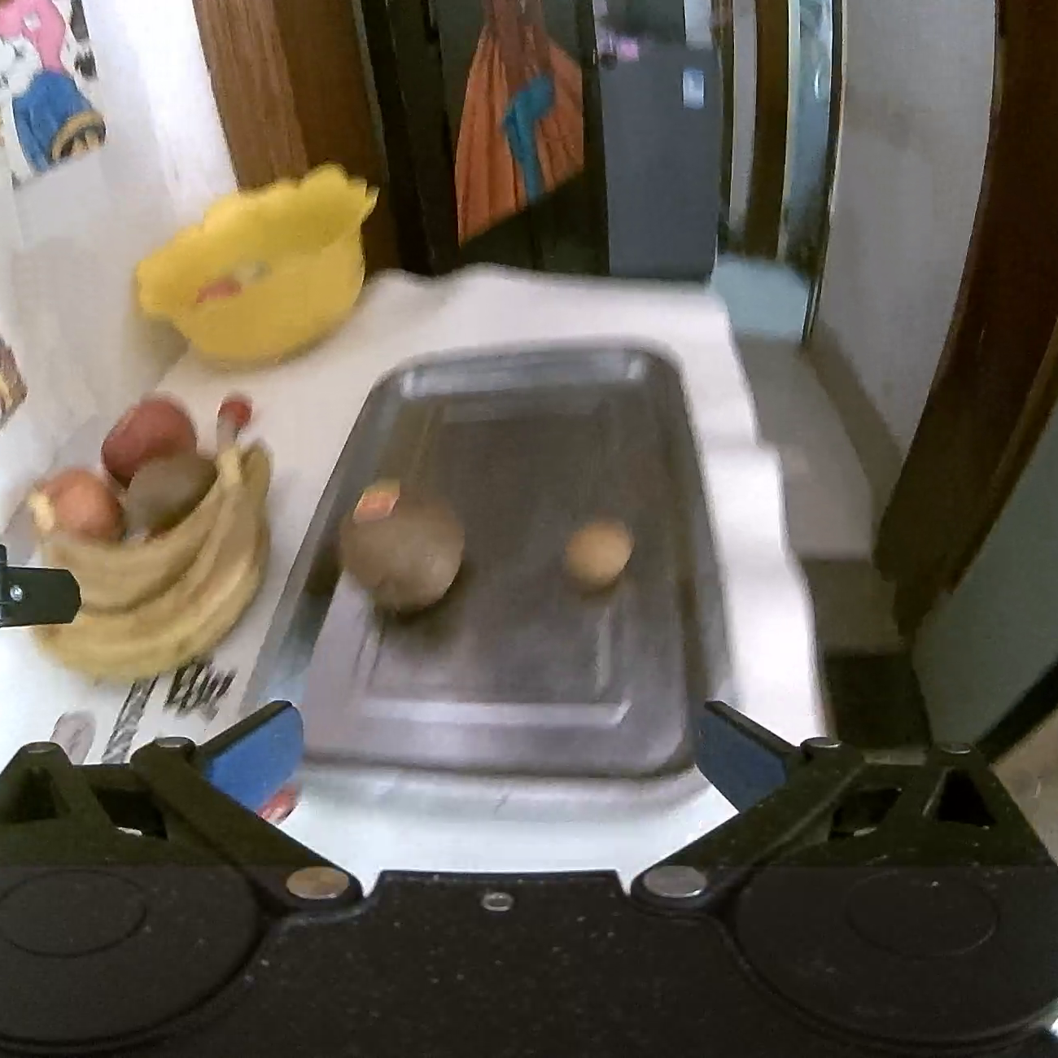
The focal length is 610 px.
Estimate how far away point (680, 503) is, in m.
0.294
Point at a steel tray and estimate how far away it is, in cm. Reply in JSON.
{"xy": [662, 520], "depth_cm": 29.8}
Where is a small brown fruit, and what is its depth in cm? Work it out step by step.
Location: (598, 553)
Edges: (578, 579), (620, 522)
Size in the image = sqrt((620 - 578)^2 + (579 - 522)^2) = 71 px
Real size: about 3.2 cm
Distance = focal length * real size / size in the image = 610 * 3.2 / 71 = 27.5 cm
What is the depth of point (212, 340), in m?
0.415
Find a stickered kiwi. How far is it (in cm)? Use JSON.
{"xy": [400, 558], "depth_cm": 25.5}
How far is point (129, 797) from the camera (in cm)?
7.0
